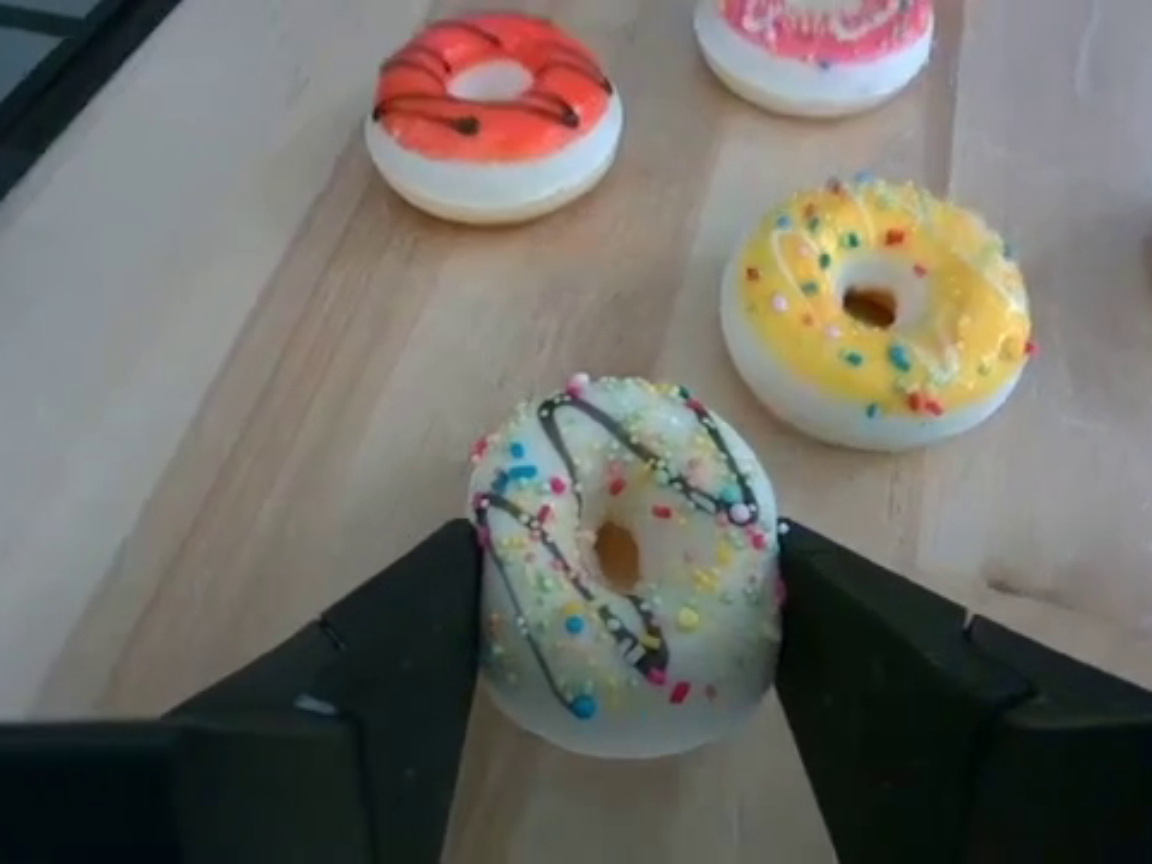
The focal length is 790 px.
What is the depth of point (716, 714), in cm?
9.1
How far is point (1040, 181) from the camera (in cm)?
15.6
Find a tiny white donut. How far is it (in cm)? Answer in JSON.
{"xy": [622, 565], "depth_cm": 10.0}
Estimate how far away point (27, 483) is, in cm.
12.8
